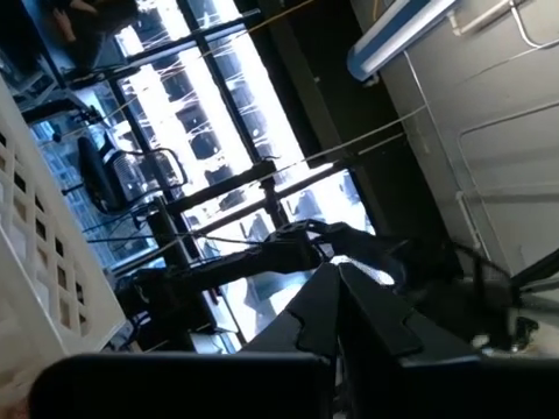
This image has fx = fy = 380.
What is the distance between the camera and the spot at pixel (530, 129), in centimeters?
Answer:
I'd say 238 centimeters.
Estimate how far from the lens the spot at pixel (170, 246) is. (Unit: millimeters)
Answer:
About 1156 millimeters from the camera.
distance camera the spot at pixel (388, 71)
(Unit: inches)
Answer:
Its depth is about 135 inches.
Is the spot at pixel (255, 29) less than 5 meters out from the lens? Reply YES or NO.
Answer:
YES.
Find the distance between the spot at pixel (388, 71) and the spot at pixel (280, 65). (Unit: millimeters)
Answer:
I'd say 1003 millimeters.
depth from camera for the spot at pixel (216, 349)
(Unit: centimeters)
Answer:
Approximately 127 centimeters.
